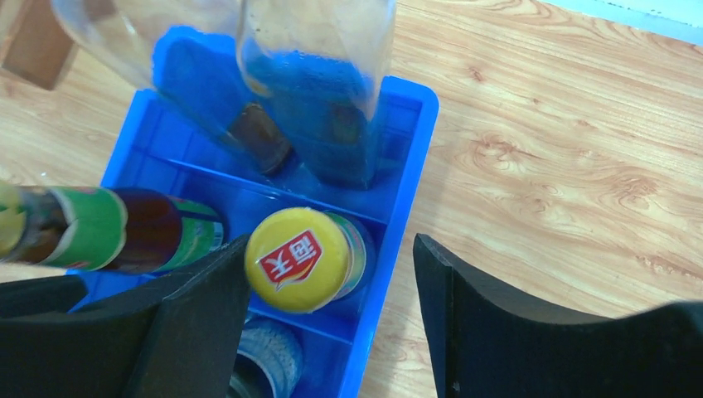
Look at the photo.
Do you know how wide the lid at (296, 257) is? Round it. Spell it out. Answer: Three centimetres.
Need depth of the lid at (296, 257) from the camera. Round it. Spell it out. Answer: Eleven centimetres.
